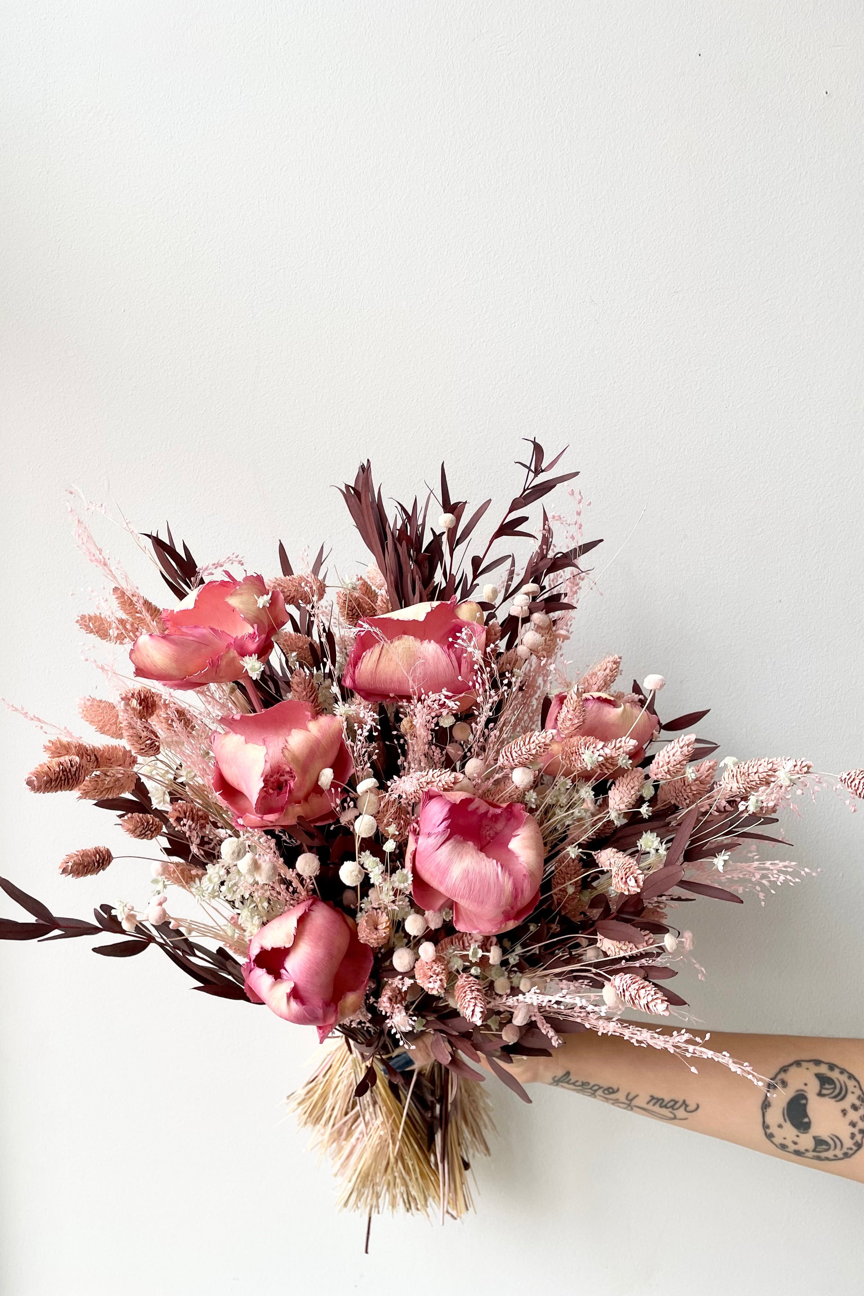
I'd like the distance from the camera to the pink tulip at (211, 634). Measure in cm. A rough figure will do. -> Roughly 59 cm
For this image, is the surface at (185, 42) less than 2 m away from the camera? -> Yes
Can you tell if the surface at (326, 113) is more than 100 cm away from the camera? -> No
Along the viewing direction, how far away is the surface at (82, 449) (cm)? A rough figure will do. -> Roughly 86 cm
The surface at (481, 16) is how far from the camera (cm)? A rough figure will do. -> Roughly 83 cm
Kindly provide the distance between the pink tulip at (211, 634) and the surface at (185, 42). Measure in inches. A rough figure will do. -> Roughly 20 in
